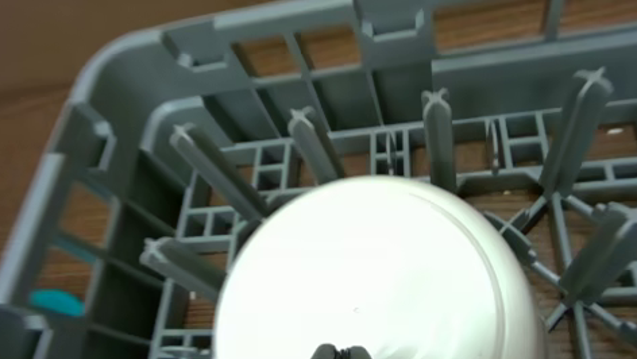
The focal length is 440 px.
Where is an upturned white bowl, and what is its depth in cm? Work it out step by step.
Pixel: (377, 304)
Opposite edges: (218, 306), (540, 319)
Size in the image = sqrt((540 - 218)^2 + (319 - 306)^2) = 322 px
True size ≈ 9.4 cm
Depth = focal length * true size / size in the image = 440 * 9.4 / 322 = 12.8 cm
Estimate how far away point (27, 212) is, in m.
0.17
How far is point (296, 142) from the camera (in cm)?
17.6
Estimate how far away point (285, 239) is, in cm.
13.6
